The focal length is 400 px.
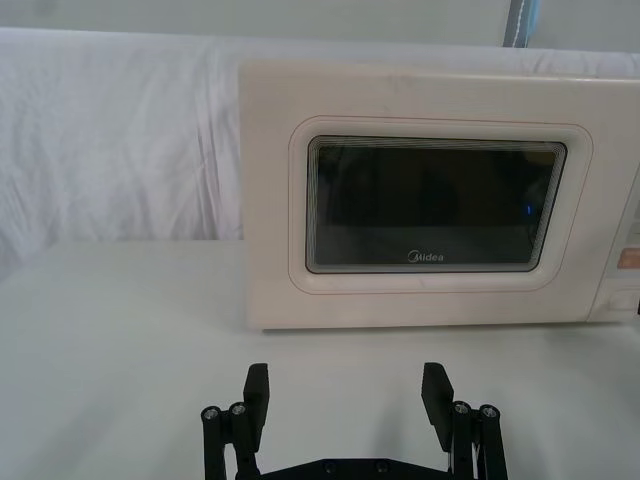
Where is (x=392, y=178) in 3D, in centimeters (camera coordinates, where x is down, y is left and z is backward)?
(-5.3, -6.0, -34.3)

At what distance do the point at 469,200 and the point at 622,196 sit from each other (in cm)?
14.4

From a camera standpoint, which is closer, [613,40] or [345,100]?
[345,100]

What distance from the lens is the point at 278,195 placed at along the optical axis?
0.333m

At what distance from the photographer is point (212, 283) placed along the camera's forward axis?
1.658 feet

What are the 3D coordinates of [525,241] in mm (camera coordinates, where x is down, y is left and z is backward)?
(1, -195, -380)

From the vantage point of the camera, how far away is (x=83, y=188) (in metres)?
0.647

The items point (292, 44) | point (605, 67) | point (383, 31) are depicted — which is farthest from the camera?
point (383, 31)

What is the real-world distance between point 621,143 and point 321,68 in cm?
26.9

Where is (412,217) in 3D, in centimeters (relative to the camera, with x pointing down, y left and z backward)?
(-2.1, -8.1, -36.0)

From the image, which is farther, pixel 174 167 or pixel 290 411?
pixel 174 167

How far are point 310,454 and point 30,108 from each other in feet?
2.121

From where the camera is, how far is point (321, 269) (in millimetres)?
371

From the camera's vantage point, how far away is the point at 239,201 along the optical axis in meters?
0.681

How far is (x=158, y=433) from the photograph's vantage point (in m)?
0.300

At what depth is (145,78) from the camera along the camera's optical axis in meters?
0.601

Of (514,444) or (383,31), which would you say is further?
(383,31)

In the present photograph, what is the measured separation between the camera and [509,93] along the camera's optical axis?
317 mm

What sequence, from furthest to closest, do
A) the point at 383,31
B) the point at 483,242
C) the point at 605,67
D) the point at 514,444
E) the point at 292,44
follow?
the point at 383,31
the point at 605,67
the point at 292,44
the point at 483,242
the point at 514,444

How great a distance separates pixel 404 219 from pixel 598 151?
178 millimetres

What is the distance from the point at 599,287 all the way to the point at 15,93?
81.3 cm

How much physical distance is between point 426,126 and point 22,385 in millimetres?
409

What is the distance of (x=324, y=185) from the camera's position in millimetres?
338
